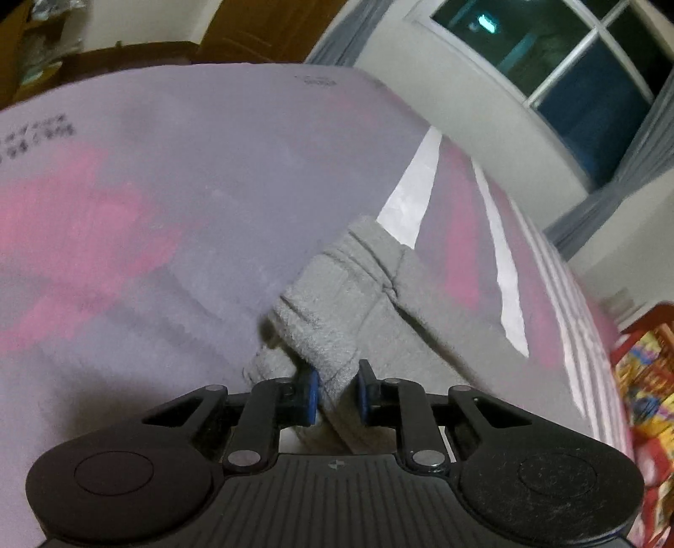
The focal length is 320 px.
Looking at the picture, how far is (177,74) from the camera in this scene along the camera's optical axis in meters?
0.243

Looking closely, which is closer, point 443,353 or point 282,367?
point 282,367

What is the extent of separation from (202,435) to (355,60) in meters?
1.797

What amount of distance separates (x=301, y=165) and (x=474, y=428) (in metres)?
0.241

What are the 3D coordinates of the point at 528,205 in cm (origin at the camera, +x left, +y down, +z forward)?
(-114.0, -51.0, 158.3)

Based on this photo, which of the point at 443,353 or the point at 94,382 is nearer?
the point at 94,382

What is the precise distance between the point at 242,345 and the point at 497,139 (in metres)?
1.800

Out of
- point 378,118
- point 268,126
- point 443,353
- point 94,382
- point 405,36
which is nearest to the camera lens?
point 94,382

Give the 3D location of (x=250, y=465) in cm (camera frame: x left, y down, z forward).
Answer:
(1.9, 3.8, 5.9)

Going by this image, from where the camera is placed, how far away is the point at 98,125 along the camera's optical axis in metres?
0.157

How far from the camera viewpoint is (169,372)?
0.379ft

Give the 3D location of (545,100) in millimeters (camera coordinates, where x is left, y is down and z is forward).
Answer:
(-1163, -1068, 1219)

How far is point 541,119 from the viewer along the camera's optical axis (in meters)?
1.285

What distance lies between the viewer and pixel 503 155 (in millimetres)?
1463

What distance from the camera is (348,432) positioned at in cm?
12.2

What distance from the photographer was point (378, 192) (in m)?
0.298

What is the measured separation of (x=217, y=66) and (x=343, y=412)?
1.322ft

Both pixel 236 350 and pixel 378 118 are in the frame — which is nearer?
pixel 236 350

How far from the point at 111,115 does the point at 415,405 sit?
10.88 inches

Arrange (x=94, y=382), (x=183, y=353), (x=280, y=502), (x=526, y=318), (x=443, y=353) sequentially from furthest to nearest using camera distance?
(x=526, y=318)
(x=443, y=353)
(x=183, y=353)
(x=94, y=382)
(x=280, y=502)

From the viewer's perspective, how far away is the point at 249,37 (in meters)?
1.316

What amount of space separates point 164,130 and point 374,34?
165.2cm

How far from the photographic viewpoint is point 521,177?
1.499m
